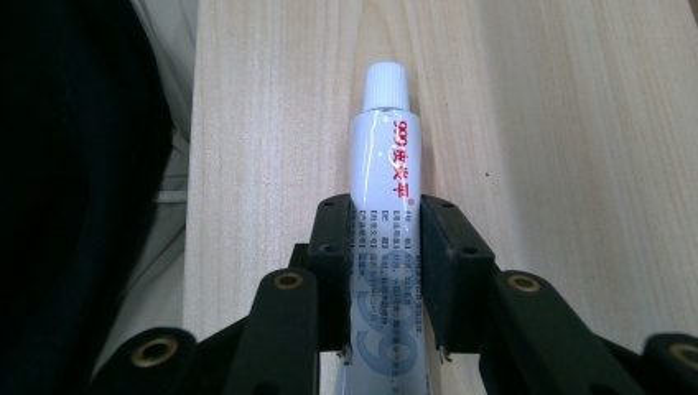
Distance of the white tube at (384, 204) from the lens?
8.3 cm from the camera.
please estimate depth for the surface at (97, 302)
Its depth is about 18.7 cm.
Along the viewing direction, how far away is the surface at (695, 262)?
10.4 cm from the camera.
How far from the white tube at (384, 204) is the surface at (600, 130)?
~8.5 cm
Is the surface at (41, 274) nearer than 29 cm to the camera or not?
yes
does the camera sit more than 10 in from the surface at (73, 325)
no
